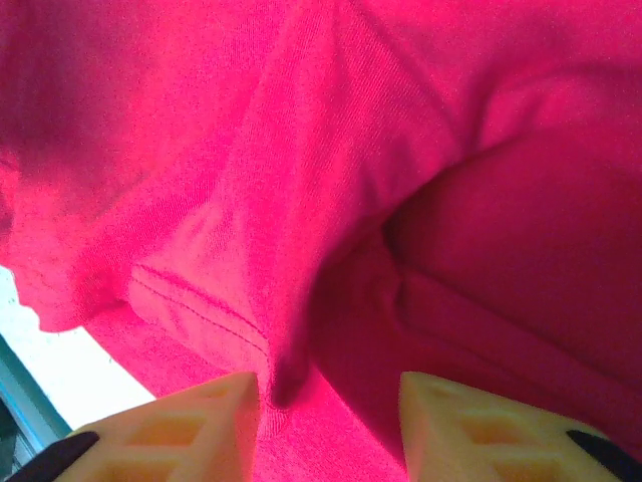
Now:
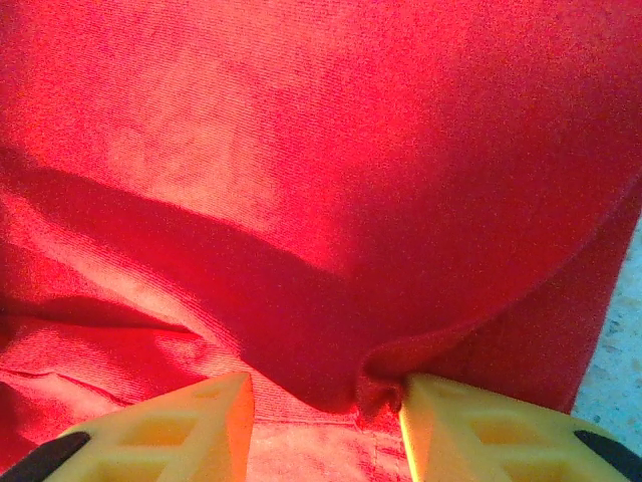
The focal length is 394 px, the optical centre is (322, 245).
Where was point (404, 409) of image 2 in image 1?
moved
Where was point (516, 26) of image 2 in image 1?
out of view
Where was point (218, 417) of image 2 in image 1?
on the gripper
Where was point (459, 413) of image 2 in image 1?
on the gripper
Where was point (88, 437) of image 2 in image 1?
on the gripper
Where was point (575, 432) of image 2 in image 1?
on the gripper
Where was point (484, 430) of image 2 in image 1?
on the gripper
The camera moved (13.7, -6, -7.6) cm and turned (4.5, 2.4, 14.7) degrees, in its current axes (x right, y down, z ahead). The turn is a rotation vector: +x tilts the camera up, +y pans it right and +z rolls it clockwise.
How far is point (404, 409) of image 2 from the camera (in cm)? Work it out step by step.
Match in image 1: it moved, so can't triangulate
Depth ≈ 8.9 cm
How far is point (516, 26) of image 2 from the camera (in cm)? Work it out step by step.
Match in image 1: out of view, so can't triangulate
Depth ≈ 7.0 cm
